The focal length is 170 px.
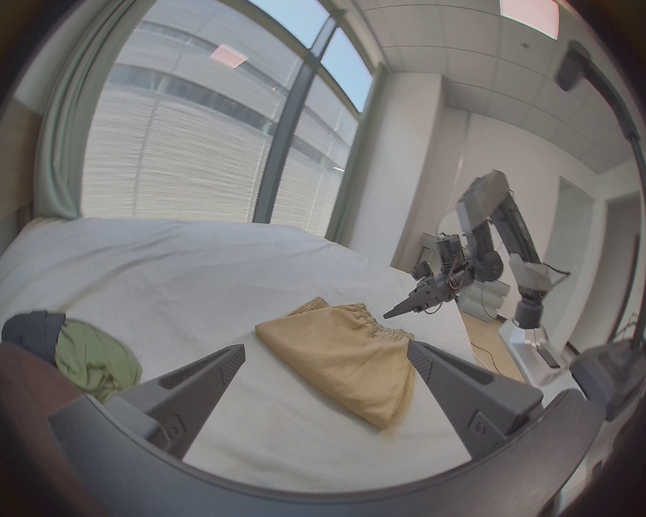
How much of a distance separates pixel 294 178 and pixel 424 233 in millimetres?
1836

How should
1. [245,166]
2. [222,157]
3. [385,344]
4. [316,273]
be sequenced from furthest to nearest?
[245,166] → [222,157] → [316,273] → [385,344]

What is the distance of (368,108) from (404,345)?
2542 millimetres

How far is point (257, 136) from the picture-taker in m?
1.181

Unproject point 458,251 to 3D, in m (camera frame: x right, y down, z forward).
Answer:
(0.266, -0.014, 0.288)

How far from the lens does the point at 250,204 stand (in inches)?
55.46

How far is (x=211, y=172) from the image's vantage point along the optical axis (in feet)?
3.357

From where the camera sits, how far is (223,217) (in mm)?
1244

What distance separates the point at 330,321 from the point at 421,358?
0.285m

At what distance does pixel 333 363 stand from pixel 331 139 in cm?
217.4

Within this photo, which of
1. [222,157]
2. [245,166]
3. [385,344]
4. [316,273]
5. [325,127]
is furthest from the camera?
[325,127]

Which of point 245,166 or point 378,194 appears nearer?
point 245,166

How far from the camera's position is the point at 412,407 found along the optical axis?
0.207 m

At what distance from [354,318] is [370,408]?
212 mm

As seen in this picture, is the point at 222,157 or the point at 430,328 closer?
the point at 430,328

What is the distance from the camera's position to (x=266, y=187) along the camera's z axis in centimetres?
138.1

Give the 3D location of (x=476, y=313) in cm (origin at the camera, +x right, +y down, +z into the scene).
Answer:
(205.2, 73.4, 179.0)

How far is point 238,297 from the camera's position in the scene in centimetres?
37.2

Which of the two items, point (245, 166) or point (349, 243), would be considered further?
point (349, 243)

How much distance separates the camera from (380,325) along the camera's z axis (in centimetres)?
39.6

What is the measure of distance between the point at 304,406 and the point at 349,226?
2.124 meters

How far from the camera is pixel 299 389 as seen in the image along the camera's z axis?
21.2 centimetres

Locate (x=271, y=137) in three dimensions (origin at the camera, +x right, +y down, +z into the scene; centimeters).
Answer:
(-44.3, -104.4, 128.3)
